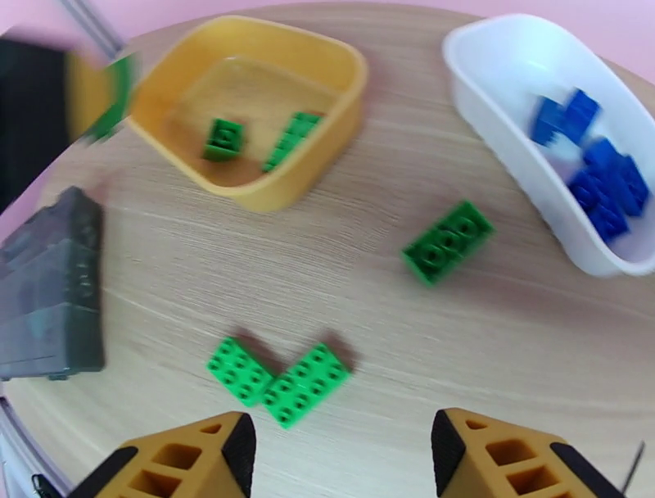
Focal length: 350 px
the spot at pixel 410,423 depth (from camera) = 223 mm
estimated depth of the spot at pixel 254,385 = 231 mm
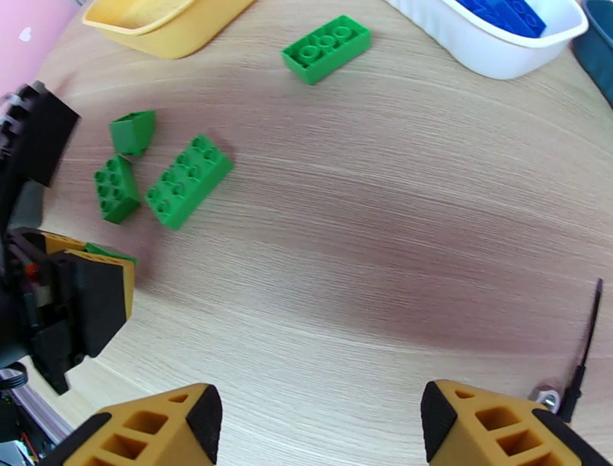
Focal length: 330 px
the spot at pixel 139,402 depth (from camera) = 70 mm
estimated depth of the spot at pixel 424,377 = 177 mm
